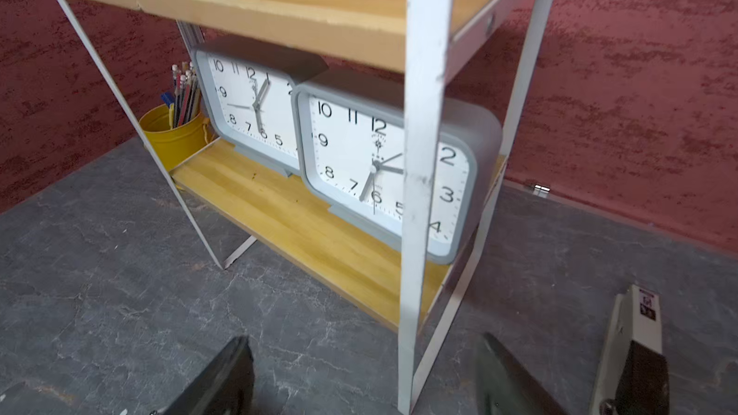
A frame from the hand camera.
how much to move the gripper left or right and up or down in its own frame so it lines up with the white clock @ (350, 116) Move 0.3 in to the left and 0.9 in up.
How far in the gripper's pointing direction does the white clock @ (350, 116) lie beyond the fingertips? Still 6.2 in.
